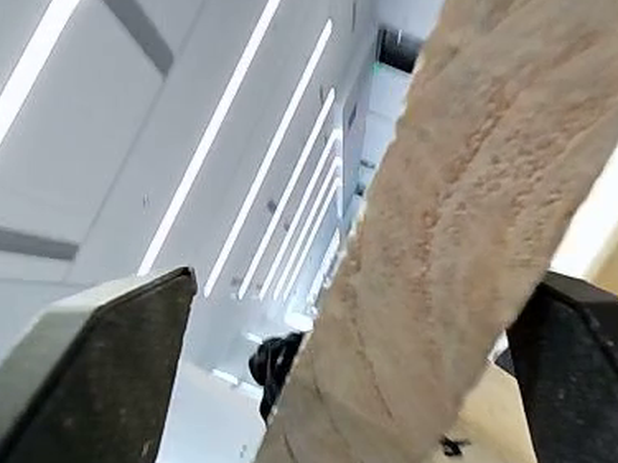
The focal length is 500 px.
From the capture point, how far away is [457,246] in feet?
0.253

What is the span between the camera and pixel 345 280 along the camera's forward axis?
8.2 cm

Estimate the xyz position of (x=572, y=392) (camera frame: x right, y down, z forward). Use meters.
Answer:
(0.036, 0.022, 0.066)

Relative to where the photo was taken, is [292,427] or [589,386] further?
[292,427]

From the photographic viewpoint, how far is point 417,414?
0.279 feet

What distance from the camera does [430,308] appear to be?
0.080 m

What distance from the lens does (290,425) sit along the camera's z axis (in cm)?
9.2

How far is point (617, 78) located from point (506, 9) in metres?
0.018

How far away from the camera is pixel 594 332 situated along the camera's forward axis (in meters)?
0.064

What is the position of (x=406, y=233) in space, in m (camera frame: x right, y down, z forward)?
(0.015, 0.000, 0.078)

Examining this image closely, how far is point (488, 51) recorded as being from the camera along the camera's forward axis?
0.072 meters

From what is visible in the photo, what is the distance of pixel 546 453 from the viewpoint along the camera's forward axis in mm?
72

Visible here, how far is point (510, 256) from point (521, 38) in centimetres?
3.1

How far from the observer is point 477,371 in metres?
0.081

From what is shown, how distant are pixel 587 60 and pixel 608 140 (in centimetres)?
1.2

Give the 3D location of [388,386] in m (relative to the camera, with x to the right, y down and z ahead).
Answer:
(0.014, 0.027, 0.084)

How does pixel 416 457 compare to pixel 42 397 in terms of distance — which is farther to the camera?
pixel 416 457

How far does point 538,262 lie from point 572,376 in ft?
0.057

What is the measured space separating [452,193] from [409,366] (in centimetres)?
3.0

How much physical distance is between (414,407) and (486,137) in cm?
4.6
